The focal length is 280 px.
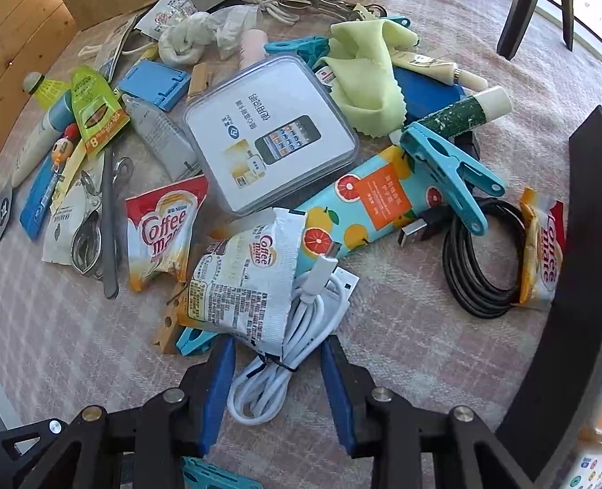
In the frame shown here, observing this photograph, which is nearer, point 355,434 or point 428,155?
point 355,434

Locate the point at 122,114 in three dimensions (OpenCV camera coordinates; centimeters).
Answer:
(-13.4, -10.5, 17.0)

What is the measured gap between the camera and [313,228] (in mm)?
117

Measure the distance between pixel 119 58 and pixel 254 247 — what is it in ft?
0.97

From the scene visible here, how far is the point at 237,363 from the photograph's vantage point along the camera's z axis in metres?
0.13

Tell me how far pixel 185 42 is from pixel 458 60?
0.671ft

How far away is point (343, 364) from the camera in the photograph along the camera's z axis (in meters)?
0.09

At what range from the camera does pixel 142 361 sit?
0.457 feet

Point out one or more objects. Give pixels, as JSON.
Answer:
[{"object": "black container", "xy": [584, 284]}, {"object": "coiled white cable", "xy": [281, 371]}]

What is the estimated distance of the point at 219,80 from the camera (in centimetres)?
17.5

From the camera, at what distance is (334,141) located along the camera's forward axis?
12.0 centimetres

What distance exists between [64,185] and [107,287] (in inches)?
5.32

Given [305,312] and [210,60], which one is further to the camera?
[210,60]

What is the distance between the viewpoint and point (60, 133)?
0.648 ft

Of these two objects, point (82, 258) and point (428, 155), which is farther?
point (82, 258)

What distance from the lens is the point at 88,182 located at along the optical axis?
0.520 feet

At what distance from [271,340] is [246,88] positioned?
0.385 feet

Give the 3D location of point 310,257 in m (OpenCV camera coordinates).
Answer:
(0.004, 0.005, 0.118)
